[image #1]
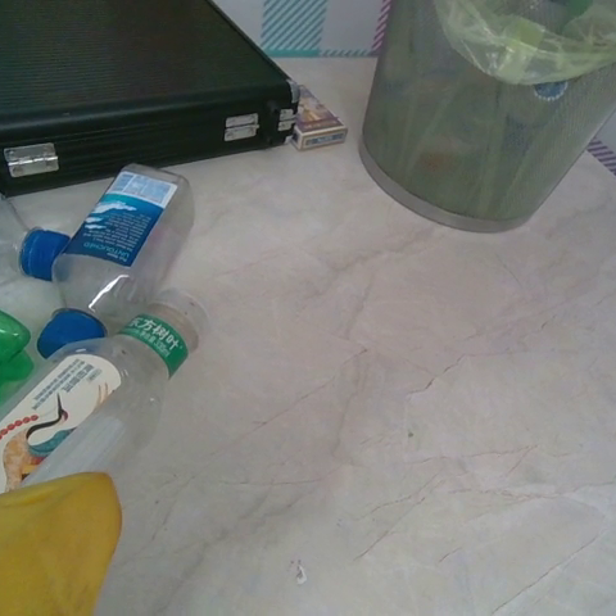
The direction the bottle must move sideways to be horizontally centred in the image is right.
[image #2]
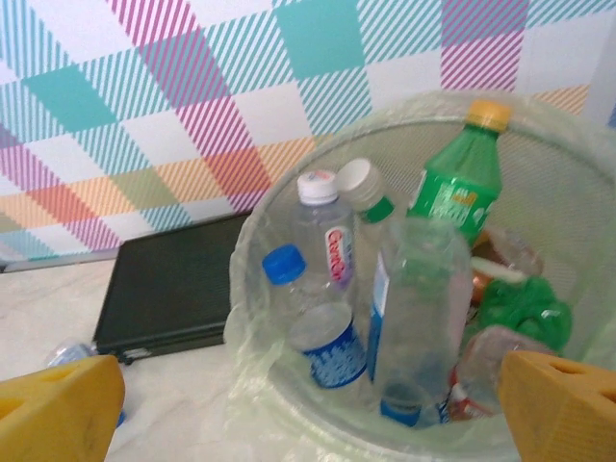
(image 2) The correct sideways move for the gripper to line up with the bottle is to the right.
